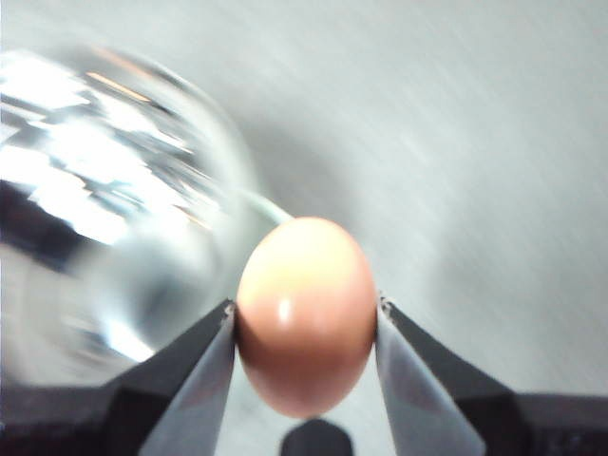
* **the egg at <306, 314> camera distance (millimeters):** 107
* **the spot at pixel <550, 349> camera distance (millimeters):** 294
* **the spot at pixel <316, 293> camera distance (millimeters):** 109
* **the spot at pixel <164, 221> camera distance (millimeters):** 333
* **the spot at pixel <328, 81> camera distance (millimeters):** 433
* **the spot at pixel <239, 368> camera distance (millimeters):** 265
